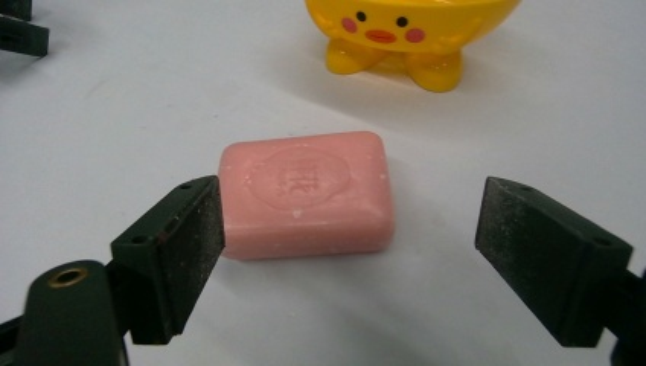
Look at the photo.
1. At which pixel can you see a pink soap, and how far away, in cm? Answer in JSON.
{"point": [308, 195], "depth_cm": 13.5}
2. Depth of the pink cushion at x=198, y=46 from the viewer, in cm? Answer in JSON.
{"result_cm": null}
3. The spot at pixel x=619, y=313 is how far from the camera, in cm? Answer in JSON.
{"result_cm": 6.3}
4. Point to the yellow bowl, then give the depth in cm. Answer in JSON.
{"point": [404, 35], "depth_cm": 16.8}
